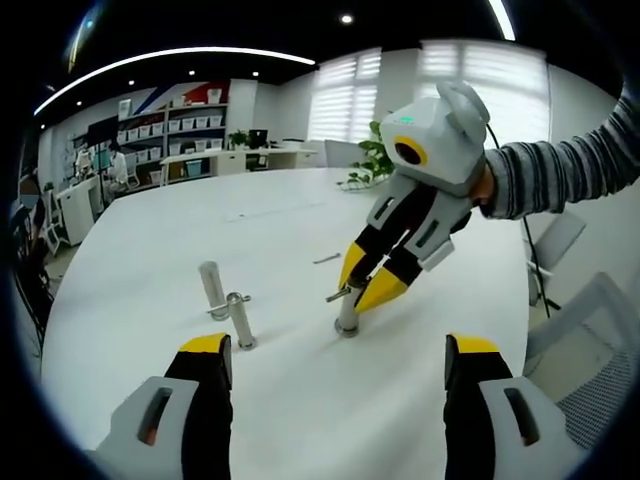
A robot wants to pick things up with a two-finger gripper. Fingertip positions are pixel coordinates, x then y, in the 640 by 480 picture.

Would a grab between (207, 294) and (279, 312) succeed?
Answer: No

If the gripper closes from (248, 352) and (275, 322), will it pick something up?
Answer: No

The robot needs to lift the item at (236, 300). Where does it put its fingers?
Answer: [[221, 331], [250, 307]]

